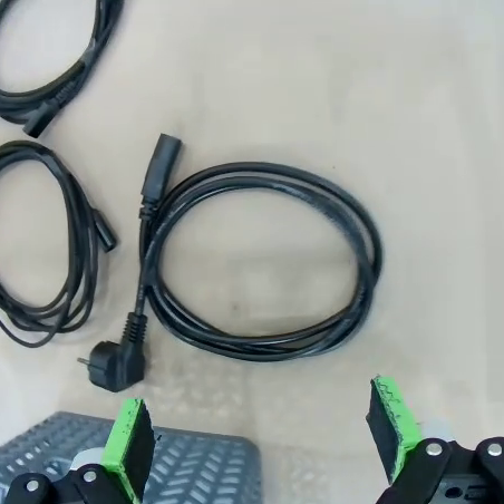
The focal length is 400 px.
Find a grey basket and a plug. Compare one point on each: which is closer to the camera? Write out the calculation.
Grey basket: pixel (205, 476), depth ≈ 24.3 cm
Plug: pixel (116, 365), depth ≈ 27.6 cm
Compare the depths: 24.3 < 27.6
Answer: grey basket
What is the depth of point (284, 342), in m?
0.273
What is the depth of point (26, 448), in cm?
25.0
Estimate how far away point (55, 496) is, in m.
0.083
